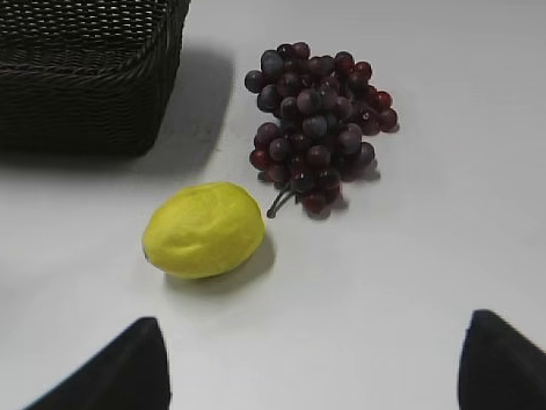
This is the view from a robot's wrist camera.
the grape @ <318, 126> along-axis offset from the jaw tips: 31.6 cm
